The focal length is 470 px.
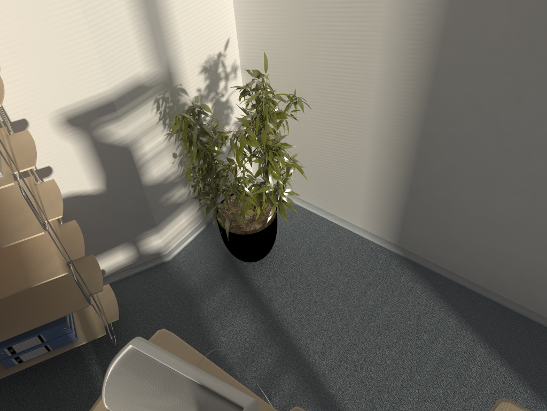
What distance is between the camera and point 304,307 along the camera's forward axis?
8.11ft

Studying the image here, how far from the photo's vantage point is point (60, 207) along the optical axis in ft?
5.99

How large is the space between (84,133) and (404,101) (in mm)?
1390

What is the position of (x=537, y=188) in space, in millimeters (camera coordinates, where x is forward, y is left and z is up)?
(1932, -1077, 69)

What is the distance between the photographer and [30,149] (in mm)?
1682

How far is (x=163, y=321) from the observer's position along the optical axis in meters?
2.46

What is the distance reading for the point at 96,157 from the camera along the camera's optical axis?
2.13 metres

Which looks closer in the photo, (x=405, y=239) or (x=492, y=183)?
(x=492, y=183)

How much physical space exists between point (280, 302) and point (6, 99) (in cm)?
156

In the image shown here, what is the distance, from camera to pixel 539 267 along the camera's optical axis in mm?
2169

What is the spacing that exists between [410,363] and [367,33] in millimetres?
1504

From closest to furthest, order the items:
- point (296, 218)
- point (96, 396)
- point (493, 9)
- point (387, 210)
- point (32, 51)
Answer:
point (493, 9) → point (32, 51) → point (96, 396) → point (387, 210) → point (296, 218)

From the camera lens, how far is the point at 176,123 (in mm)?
2033

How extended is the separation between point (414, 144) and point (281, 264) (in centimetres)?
99

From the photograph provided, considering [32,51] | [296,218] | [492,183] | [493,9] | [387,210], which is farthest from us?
[296,218]

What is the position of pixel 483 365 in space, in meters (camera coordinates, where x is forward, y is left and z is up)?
(2.21, -0.98, -0.75)

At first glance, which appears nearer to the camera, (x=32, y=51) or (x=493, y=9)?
(x=493, y=9)

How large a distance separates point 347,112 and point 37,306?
1.69 m

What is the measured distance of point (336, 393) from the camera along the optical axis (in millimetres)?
2154

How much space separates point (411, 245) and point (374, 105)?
0.86 metres

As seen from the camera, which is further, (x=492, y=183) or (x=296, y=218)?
(x=296, y=218)

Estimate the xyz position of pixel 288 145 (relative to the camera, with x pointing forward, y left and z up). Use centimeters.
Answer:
(215, -7, 27)

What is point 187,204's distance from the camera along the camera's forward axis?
8.87 ft
